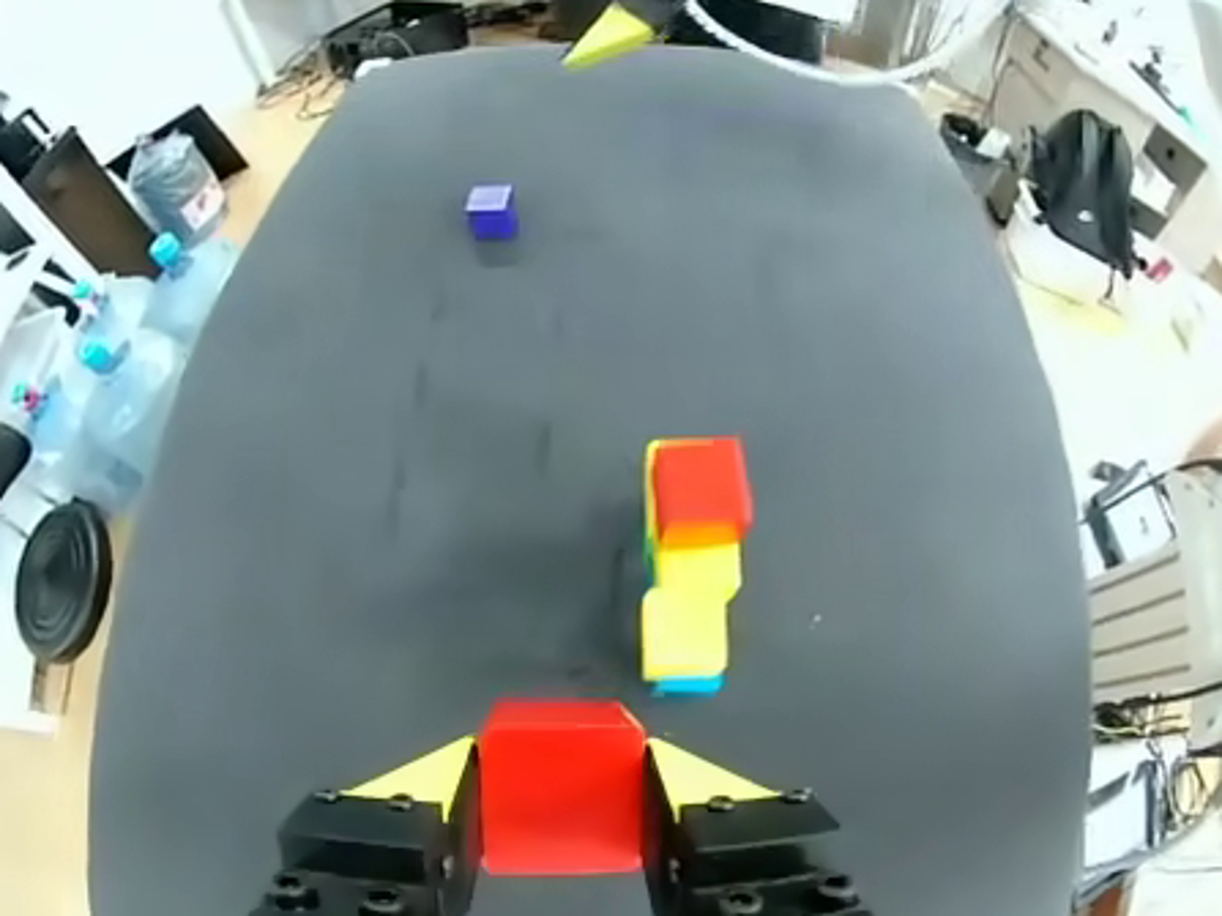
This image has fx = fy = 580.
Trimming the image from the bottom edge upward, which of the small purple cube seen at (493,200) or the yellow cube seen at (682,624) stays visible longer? The small purple cube.
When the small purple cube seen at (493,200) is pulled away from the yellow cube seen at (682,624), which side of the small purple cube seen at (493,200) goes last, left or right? Right.
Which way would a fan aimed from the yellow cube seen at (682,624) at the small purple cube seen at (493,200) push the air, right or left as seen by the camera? Left.
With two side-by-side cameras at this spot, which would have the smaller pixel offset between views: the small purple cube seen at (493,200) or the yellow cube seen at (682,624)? The small purple cube.
